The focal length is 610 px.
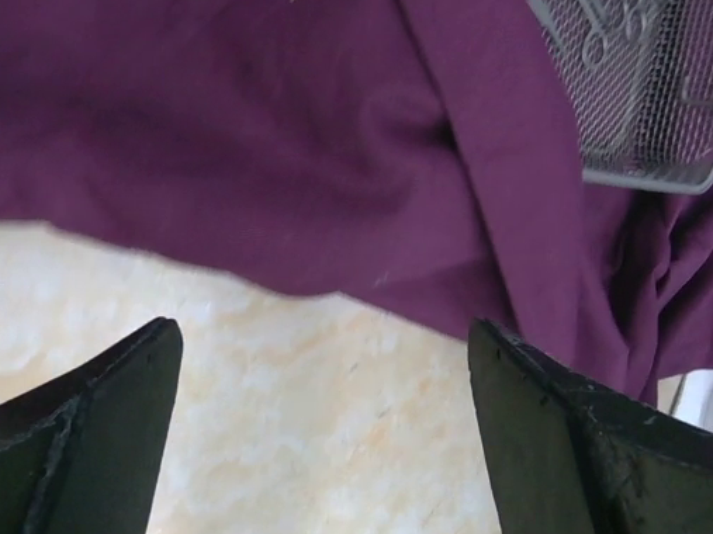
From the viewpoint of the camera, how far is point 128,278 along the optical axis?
28.1 cm

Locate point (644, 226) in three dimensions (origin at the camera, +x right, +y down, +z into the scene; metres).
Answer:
(0.246, -0.035, 0.533)

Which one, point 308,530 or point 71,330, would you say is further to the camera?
point 308,530

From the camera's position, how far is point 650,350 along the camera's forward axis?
554 mm

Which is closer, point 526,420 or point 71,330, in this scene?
point 526,420

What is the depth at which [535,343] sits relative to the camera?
362mm

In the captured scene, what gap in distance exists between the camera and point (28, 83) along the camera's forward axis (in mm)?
210

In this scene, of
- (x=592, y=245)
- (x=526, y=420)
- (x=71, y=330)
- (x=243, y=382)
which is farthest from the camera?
(x=592, y=245)

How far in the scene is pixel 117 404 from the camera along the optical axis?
0.102 m

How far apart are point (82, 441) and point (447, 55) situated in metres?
0.222

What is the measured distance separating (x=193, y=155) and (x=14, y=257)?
8.9cm

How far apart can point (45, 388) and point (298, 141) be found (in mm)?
171

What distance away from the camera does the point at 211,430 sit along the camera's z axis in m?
0.335

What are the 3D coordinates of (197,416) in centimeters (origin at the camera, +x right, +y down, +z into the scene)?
(-8.6, 8.1, 32.7)

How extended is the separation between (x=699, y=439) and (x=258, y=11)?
0.223m

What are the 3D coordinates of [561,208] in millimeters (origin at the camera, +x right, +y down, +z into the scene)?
(106, -30, 320)

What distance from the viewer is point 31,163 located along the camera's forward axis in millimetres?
218

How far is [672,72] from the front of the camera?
0.472 meters

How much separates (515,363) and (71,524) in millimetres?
76

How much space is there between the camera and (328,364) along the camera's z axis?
14.77 inches

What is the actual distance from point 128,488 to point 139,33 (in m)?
0.188

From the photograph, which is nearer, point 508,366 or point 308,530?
point 508,366

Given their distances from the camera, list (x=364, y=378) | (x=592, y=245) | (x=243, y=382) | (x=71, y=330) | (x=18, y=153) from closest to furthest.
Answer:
1. (x=18, y=153)
2. (x=71, y=330)
3. (x=243, y=382)
4. (x=364, y=378)
5. (x=592, y=245)
